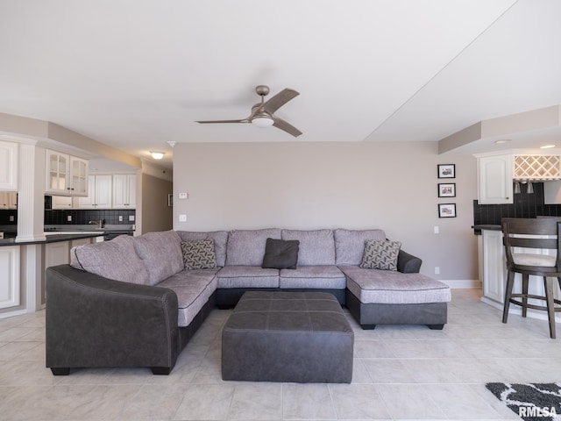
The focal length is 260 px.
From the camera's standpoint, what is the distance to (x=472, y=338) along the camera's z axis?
2430mm

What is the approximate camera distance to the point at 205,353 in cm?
218

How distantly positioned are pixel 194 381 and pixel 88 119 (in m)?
3.21

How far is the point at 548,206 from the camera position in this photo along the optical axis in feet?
14.4

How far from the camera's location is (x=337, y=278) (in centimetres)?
314

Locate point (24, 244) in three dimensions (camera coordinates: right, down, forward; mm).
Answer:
(-3044, 402, 3039)

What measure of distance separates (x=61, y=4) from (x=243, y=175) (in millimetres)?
2839

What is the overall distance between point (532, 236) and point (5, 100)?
5816 millimetres

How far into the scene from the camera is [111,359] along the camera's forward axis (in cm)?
184

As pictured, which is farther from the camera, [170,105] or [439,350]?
[170,105]

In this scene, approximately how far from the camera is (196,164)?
4148mm

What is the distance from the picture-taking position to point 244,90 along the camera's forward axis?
2426 millimetres

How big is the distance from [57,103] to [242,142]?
2.26m

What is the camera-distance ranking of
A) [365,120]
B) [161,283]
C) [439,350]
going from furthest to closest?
[365,120], [161,283], [439,350]

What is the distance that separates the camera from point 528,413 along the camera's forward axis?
151 centimetres

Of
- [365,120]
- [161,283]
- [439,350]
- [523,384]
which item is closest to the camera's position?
[523,384]

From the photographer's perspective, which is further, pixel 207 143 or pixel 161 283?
pixel 207 143

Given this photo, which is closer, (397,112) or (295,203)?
(397,112)

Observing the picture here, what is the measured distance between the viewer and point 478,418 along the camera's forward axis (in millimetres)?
1479

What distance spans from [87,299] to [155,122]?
2273mm

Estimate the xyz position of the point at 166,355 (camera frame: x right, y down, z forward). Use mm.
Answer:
(-818, 1045, 1838)

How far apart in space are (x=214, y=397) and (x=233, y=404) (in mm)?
149

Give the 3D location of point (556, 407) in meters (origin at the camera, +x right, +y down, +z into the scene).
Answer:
(1.68, 1.20, 1.56)
